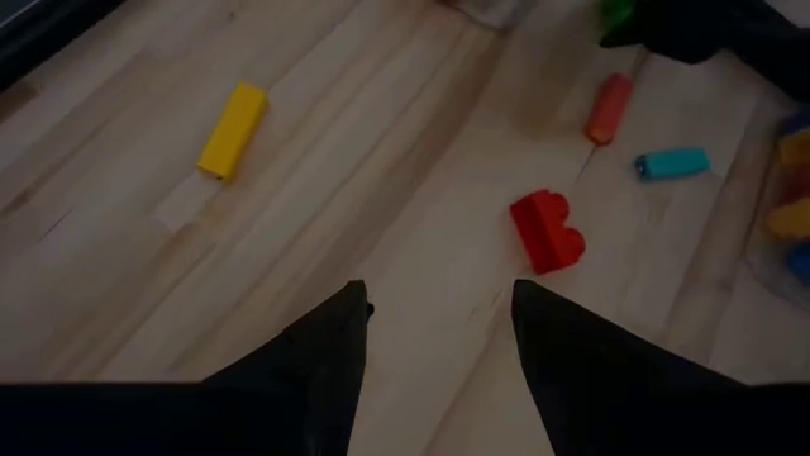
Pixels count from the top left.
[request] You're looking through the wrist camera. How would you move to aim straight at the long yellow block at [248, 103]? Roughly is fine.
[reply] left by 131 mm and up by 41 mm
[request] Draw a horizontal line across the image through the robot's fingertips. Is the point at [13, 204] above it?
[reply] yes
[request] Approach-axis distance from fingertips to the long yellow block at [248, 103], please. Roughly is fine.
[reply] approximately 224 mm
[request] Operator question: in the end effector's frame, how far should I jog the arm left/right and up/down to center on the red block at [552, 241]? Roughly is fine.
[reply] right by 101 mm and down by 60 mm
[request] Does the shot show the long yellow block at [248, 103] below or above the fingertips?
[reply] above
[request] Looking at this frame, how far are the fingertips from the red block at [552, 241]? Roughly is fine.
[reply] approximately 231 mm
